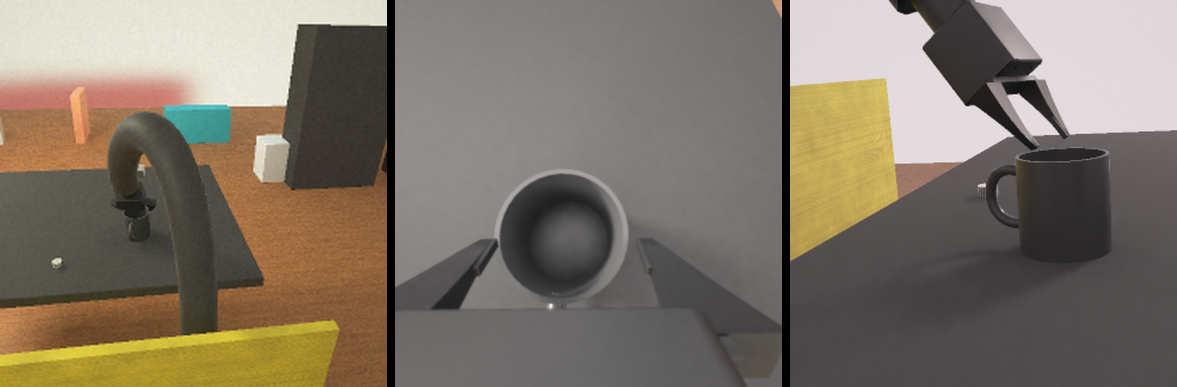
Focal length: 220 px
The mug located at (x=560, y=237) lies at roughly 8 inches from the camera.
The spot at (x=659, y=73) lies at roughly 10 inches from the camera.
The spot at (x=654, y=12) lies at roughly 11 inches from the camera.
The spot at (x=703, y=210) lies at roughly 9 inches from the camera.
The spot at (x=407, y=16) lies at roughly 11 inches from the camera.
